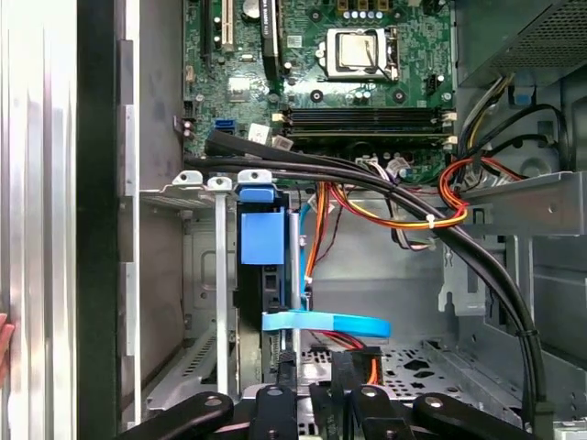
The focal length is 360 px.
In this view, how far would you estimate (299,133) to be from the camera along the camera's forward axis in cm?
31.9

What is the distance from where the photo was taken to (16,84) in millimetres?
343

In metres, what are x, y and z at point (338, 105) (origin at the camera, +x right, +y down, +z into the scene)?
(0.040, -0.107, 0.325)

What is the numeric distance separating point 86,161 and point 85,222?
0.092 ft

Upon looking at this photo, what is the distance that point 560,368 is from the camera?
201 mm

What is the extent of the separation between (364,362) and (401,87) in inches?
9.74

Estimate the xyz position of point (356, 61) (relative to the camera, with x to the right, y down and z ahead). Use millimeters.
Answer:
(56, -145, 321)

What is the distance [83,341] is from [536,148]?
388mm

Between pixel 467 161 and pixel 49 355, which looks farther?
pixel 49 355

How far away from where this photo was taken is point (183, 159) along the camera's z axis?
12.22 inches

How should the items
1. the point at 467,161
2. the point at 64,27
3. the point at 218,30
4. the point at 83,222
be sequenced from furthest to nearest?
the point at 64,27 → the point at 218,30 → the point at 467,161 → the point at 83,222

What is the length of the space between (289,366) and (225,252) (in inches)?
2.67

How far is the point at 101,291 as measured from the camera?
165 millimetres

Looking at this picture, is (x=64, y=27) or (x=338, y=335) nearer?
(x=338, y=335)

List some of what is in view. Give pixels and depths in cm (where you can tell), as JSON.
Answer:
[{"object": "blue carrier", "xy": [261, 236], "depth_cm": 18.2}, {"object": "light blue data cable", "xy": [326, 323]}]

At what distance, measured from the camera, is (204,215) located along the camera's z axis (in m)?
0.334

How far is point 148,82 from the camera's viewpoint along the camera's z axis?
24.2 cm

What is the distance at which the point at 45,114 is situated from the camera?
0.342m
